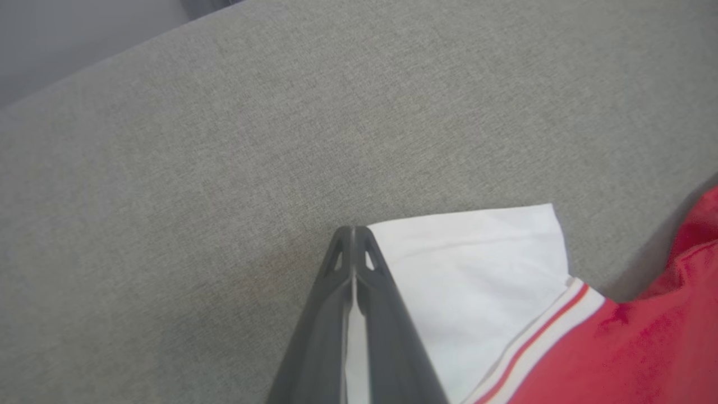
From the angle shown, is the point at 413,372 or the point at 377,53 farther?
the point at 377,53

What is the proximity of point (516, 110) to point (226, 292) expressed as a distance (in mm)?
195

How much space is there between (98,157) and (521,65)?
247mm

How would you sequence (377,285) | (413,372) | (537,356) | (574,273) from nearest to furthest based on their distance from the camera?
(413,372), (377,285), (537,356), (574,273)

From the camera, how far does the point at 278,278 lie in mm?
131

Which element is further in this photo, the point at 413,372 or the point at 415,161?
the point at 415,161

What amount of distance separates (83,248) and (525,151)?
0.782ft

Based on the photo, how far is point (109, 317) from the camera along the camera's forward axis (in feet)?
0.38

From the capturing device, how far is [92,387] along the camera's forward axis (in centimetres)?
11.1

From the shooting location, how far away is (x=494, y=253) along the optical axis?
14.8cm

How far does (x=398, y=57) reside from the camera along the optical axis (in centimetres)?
16.1

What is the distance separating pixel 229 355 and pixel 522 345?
0.14 metres

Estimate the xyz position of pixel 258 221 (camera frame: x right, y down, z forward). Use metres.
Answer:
(-0.049, 0.004, 0.133)

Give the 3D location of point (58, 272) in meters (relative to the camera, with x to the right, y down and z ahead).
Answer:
(-0.134, 0.026, 0.115)

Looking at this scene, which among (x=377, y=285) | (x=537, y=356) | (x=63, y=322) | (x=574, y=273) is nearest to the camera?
(x=377, y=285)

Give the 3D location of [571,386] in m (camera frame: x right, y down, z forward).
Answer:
(0.113, 0.092, 0.141)

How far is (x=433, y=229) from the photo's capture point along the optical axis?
0.15 m

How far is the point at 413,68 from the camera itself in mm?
161

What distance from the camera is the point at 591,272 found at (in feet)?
0.54

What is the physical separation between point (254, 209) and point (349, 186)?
48mm

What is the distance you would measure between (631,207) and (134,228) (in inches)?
11.57

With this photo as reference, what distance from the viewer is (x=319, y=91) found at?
0.489 feet
